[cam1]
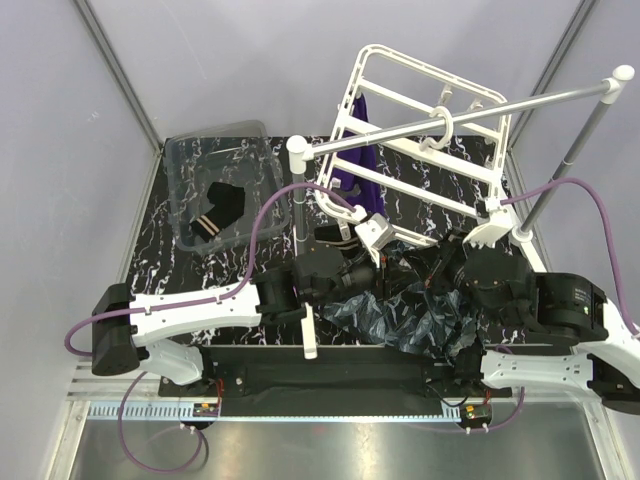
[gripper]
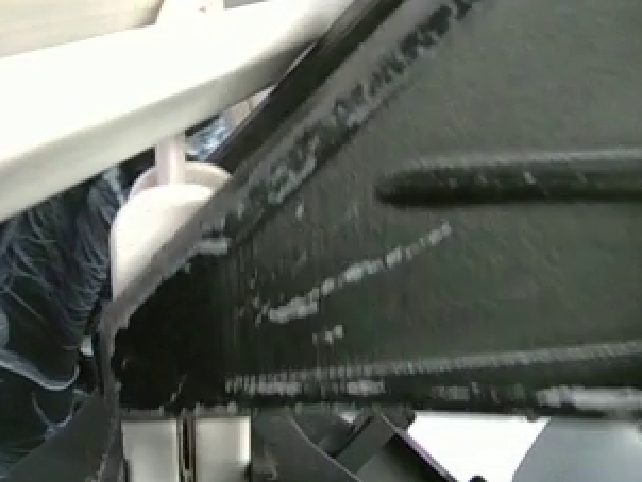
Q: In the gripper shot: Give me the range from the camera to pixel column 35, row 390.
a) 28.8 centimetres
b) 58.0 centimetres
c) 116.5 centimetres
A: a
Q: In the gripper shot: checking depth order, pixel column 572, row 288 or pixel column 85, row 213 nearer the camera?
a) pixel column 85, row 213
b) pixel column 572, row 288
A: b
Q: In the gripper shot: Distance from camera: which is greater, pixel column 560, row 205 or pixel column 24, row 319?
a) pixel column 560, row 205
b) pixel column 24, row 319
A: b
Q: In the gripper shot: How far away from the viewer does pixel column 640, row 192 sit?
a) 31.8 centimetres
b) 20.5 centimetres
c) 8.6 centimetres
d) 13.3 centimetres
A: c
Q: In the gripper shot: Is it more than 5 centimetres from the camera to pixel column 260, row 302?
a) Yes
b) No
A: a
